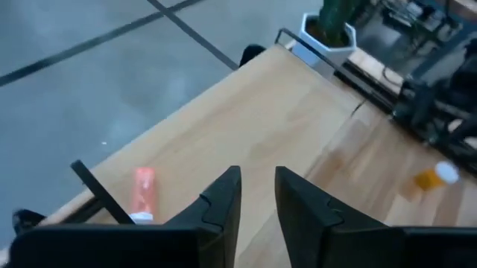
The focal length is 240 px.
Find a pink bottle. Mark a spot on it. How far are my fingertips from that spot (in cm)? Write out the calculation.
Where the fingertips would meet: pixel (262, 178), depth ~ 11.0 cm
Pink bottle: pixel (143, 191), depth ~ 28.7 cm
Ahead = object depth - fingertip depth = 28.7 - 11.0 = 17.7 cm
Right of the fingertips ~ -12.5 cm
Down from the fingertips ~ 4.7 cm
Straight-line distance = sqrt(ahead**2 + right**2 + down**2) = sqrt(17.7**2 + (-12.5)**2 + 4.7**2) = 22.2 cm
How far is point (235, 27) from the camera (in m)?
2.049
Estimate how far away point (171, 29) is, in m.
1.875
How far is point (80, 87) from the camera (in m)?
1.479
